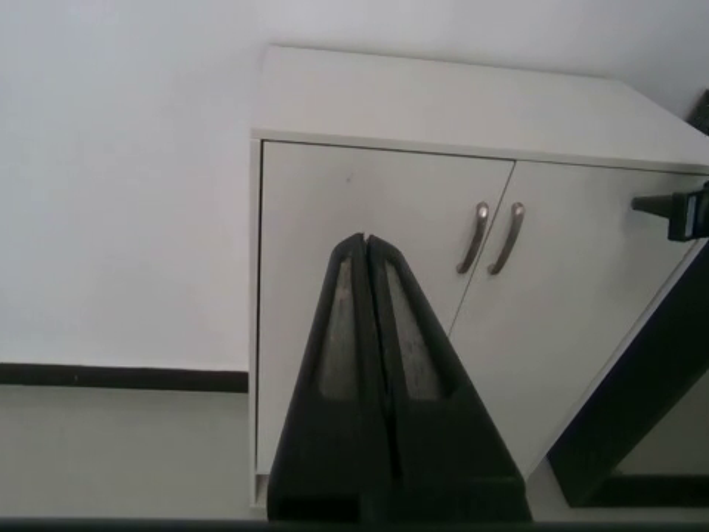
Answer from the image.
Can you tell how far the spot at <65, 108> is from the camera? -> About 0.612 m.
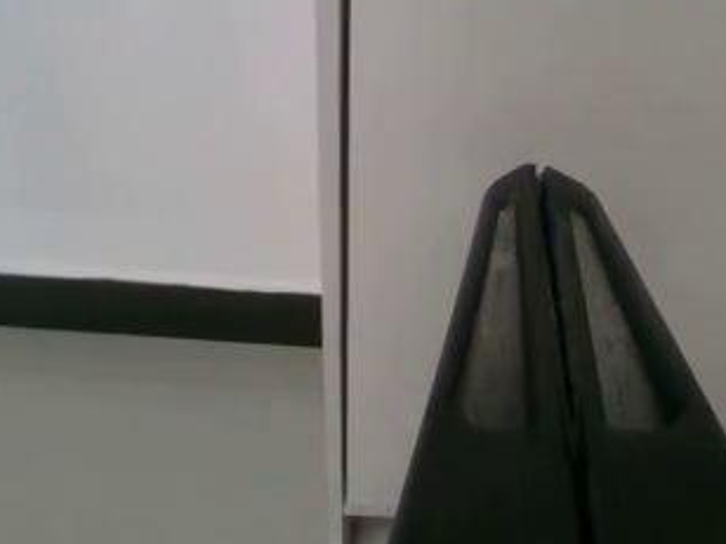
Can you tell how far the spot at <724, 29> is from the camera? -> About 0.252 m.
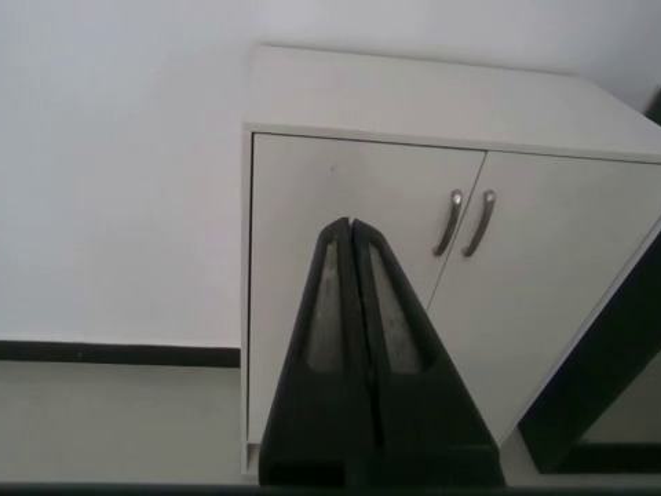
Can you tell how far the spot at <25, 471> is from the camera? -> About 0.784 m.
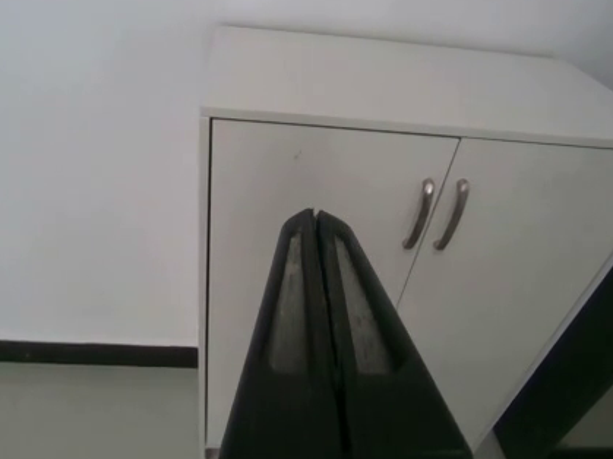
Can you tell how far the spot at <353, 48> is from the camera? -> About 0.585 m.
